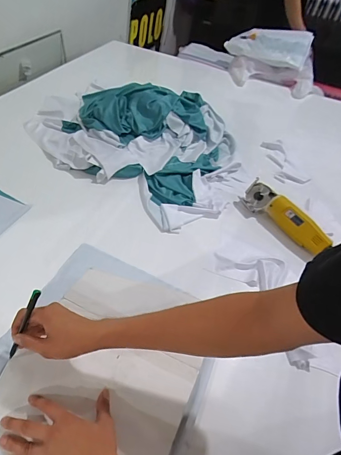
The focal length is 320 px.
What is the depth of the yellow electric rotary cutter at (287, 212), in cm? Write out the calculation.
Edges: (247, 188), (328, 247)
Physical size across the line of sight ~ 25.4 cm
Size in the image = sqrt((328 - 247)**2 + (247 - 188)**2) = 100 px
Depth = focal length * physical size / size in the image = 320 * 25.4 / 100 = 81.3 cm
